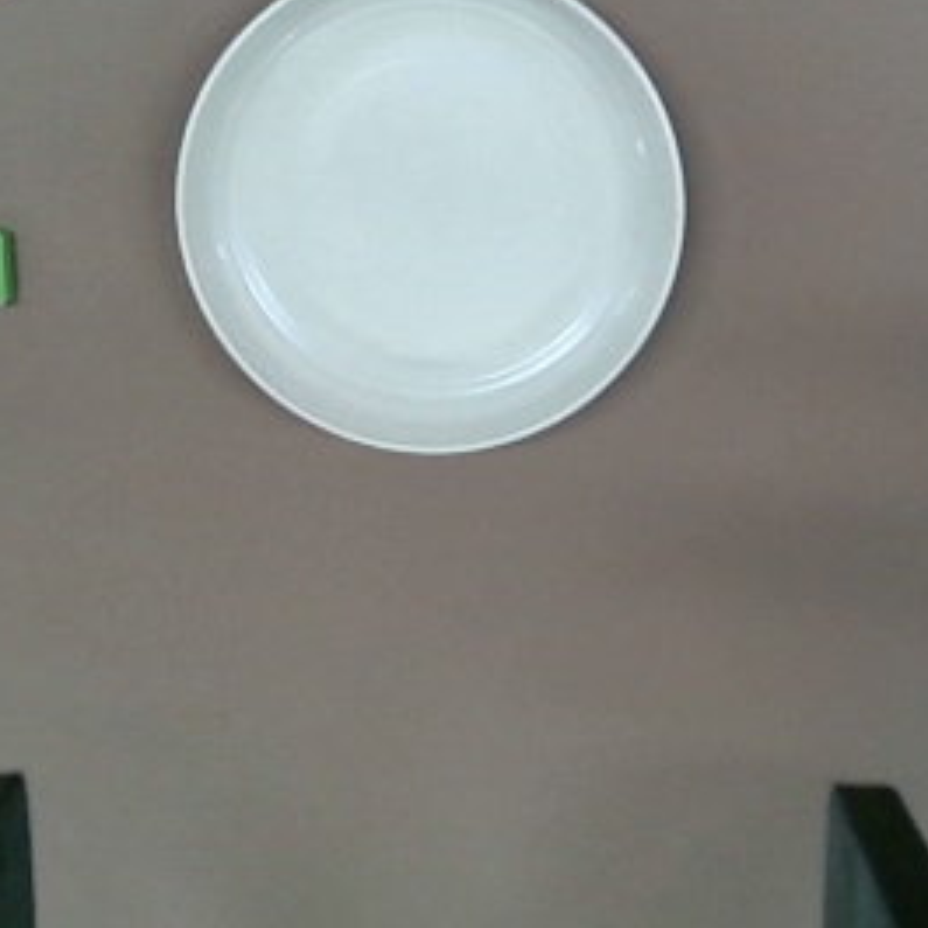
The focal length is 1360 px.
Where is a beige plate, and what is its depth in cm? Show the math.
Pixel: (428, 201)
Edge pixels: (173, 203), (688, 203)
Apparent span = 688 - 173 = 515 px
Actual span ≈ 20.0 cm
Depth = focal length · actual span / apparent span = 1360 · 20.0 / 515 = 52.8 cm
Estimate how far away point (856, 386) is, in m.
0.576
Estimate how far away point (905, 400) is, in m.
0.577
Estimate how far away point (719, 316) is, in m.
0.568
